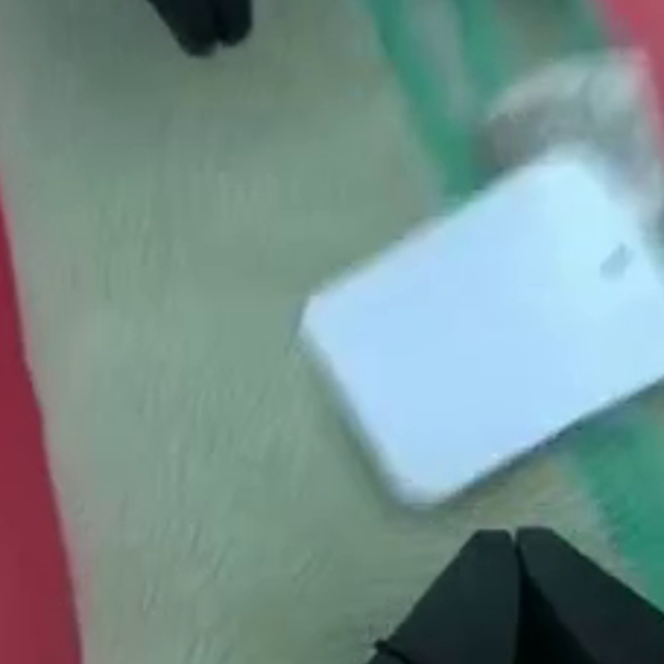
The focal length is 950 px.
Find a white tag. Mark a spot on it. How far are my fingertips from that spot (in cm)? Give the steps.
Where the fingertips would meet: at (509, 567), depth ~ 10.9 cm
White tag: at (498, 323), depth ~ 12.5 cm
Forward = object depth - fingertip depth = 12.5 - 10.9 = 1.6 cm
Right of the fingertips ~ 0.0 cm
Down from the fingertips ~ -2.9 cm
Straight-line distance = sqrt(forward**2 + right**2 + down**2) = sqrt(1.6**2 + 0.0**2 + (-2.9)**2) = 3.3 cm
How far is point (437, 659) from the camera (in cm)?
7.2
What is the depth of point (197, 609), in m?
0.111
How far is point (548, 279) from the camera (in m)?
0.127
